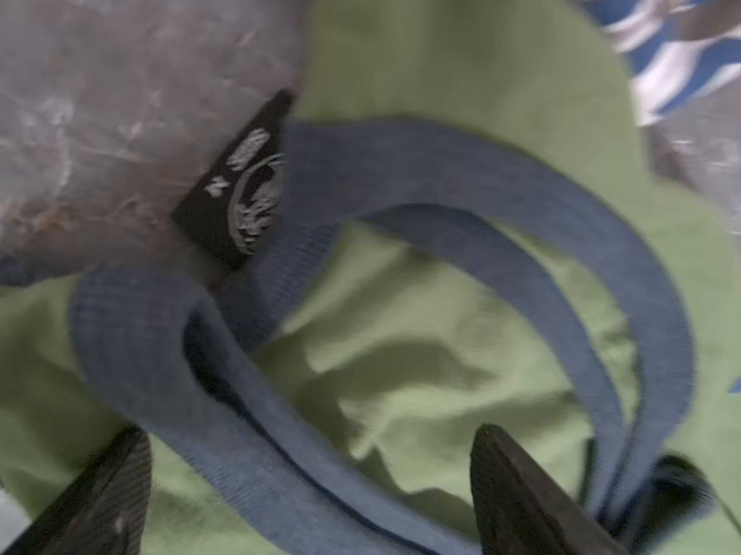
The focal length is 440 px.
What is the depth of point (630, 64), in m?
0.11
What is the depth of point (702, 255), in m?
0.15
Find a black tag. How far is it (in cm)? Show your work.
Location: (239, 184)
Opposite edges: (222, 152), (278, 195)
Span in pixels = √((278 − 222)² + (195 − 152)²) = 71 px
True span ≈ 1.7 cm
Distance = focal length × true span / span in pixels = 440 × 1.7 / 71 = 10.5 cm
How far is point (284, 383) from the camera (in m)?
0.12
